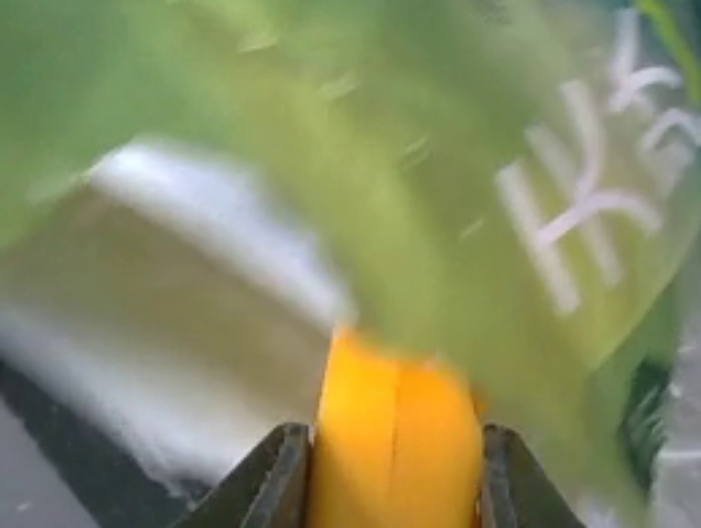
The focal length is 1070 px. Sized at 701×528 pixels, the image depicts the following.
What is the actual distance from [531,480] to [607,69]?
0.333 feet

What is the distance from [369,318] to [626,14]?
9.5 cm

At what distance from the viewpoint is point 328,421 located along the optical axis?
0.440 feet

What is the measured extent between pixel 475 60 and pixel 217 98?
4.8 centimetres

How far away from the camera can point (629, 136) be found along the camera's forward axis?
0.621ft

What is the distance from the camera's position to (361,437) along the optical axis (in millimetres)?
130

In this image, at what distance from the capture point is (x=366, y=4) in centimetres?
16.3

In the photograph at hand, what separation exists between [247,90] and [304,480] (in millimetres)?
53

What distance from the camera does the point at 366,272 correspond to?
143 millimetres

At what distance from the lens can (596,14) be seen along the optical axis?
19.7 centimetres

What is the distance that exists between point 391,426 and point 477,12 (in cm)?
7.9

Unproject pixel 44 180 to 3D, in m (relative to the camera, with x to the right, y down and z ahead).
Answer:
(-0.036, -0.010, 0.130)

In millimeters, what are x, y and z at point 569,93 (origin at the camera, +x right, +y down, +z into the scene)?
(38, -29, 183)

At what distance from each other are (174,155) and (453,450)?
0.167 feet

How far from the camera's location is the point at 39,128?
13.3cm

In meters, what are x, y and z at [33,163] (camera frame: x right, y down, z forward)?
(-0.038, -0.012, 0.131)

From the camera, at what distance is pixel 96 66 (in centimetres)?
14.0

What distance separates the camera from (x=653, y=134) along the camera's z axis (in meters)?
0.195
